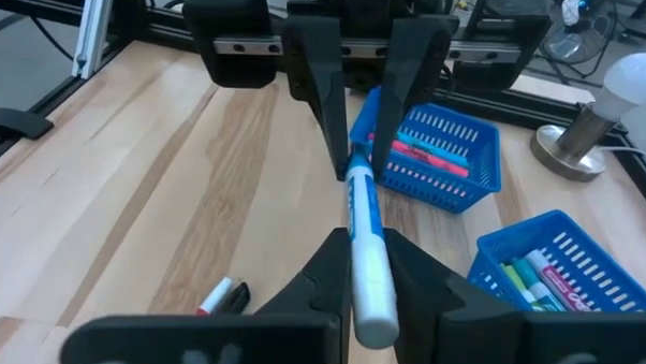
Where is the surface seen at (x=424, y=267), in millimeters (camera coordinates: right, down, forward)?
(22, 19, 77)

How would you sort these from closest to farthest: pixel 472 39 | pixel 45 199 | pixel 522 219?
pixel 472 39 < pixel 45 199 < pixel 522 219

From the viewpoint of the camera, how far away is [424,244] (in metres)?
0.337

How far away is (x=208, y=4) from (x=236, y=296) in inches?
7.71

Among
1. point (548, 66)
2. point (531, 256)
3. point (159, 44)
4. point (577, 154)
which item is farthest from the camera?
point (548, 66)

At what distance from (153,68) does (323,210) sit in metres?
0.301

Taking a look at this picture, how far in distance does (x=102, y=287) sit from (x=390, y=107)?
24.4cm

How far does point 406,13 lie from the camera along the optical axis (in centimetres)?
18.3

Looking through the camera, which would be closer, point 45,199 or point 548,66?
point 45,199

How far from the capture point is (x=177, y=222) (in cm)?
30.6

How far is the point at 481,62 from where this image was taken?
0.668ft

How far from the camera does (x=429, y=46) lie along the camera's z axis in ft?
0.546

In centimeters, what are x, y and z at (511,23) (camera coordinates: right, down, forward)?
(9.5, -8.0, 17.1)

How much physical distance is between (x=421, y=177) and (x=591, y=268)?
6.59 inches

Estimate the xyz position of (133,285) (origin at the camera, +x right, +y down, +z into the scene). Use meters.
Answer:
(-0.142, 0.077, 0.264)

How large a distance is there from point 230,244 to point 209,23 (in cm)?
18.3

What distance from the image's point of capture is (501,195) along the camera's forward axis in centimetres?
40.3

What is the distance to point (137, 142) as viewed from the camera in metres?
0.362

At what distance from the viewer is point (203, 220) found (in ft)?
1.025

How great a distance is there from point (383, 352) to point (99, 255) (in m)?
0.233

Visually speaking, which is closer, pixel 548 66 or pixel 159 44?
pixel 159 44

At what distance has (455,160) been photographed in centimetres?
39.7

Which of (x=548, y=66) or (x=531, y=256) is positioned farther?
(x=548, y=66)
